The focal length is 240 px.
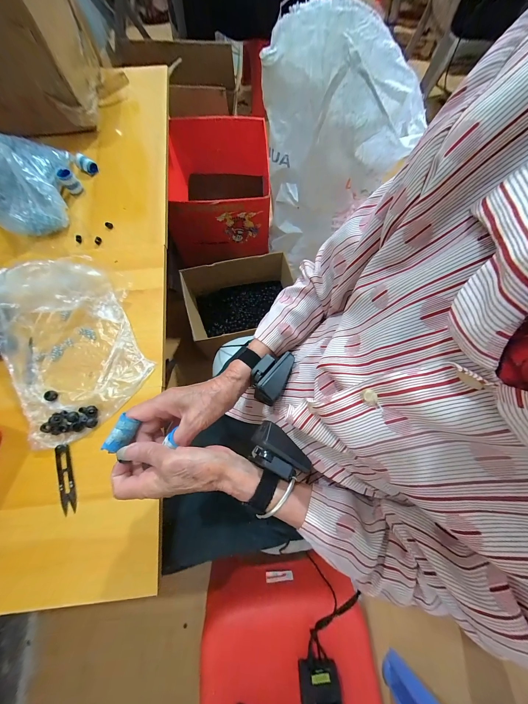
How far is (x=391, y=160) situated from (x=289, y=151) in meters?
0.257

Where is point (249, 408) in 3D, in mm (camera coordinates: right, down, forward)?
(-24, 91, 379)

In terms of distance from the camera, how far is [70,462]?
380 mm

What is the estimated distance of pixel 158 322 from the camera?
0.451 meters

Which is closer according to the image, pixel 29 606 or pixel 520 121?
pixel 520 121

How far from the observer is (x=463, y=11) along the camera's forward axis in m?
0.883

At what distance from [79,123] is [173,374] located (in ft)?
2.354

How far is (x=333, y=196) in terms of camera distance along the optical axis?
0.680 m

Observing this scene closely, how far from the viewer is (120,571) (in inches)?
13.33

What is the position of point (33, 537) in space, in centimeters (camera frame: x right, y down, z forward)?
(-34.4, 27.7, 35.2)

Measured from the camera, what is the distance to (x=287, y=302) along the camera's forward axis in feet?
1.088

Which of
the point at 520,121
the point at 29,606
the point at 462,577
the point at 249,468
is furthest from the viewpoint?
the point at 29,606

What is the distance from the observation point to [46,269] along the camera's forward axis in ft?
1.318

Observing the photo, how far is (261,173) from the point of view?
96.6cm

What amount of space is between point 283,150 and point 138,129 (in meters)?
0.446

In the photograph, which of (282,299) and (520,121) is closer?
(520,121)

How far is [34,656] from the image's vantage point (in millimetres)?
695

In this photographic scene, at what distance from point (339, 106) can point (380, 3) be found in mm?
2098

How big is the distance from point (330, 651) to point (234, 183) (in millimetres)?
1500

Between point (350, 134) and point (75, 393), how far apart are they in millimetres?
776

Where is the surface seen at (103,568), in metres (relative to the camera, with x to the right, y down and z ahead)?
(-0.232, 0.313, 0.341)

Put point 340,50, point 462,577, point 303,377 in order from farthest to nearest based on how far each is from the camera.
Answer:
point 340,50 > point 303,377 > point 462,577
